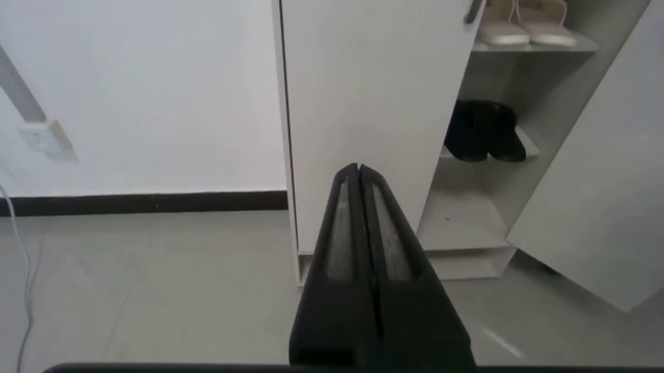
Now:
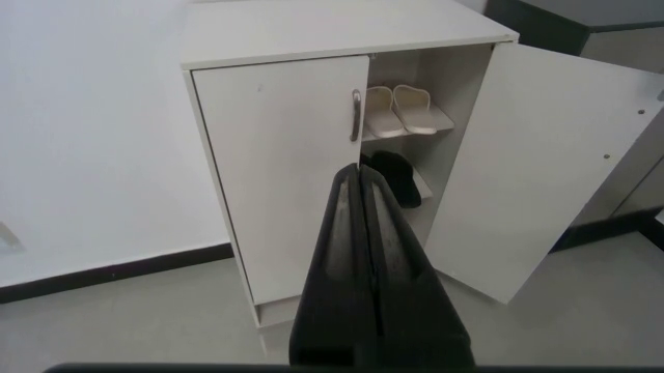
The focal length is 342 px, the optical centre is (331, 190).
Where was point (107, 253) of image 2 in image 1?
[154, 179]
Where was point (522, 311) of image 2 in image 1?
[637, 335]
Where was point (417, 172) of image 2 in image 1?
[521, 124]
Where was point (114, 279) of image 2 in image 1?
[157, 210]
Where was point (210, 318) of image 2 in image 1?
[247, 268]
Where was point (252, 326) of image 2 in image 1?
[292, 283]
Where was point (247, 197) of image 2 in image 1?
[317, 83]
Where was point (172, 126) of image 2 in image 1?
[240, 28]
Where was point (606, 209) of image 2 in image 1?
out of view
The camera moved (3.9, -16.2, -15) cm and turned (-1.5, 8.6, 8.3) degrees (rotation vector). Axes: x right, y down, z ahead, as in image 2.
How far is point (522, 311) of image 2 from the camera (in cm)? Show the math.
Same point in image 1: (637, 335)
Lens distortion: small
Without the rotation = (637, 335) rotated by (1.5, -8.6, -8.3) degrees = (567, 272)
Parallax in x = 567 - 522 = 45 px
Pixels from centre = 567 - 331 = 236 px
Depth = (focal length * move right - pixels from centre * move ahead) / parallax = (342 * 3.9 - 236 * (-15)) / 45 = (1333.8 - (-3540)) / 45 = 4873.8 / 45 = 108.3 cm
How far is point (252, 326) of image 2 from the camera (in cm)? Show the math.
Same point in image 1: (292, 283)
Lens distortion: small
Without the rotation = (292, 283) rotated by (1.5, -8.6, -8.3) degrees = (253, 284)
Parallax in y = 284 - 326 = -42 px
Pixels from centre = 284 - 190 = 94 px
Depth = (focal length * move down - pixels from centre * move ahead) / parallax = (342 * (-16.2) - 94 * (-15)) / (-42) = (-5540.4 - (-1410)) / (-42) = -4130.4 / (-42) = 98.3 cm
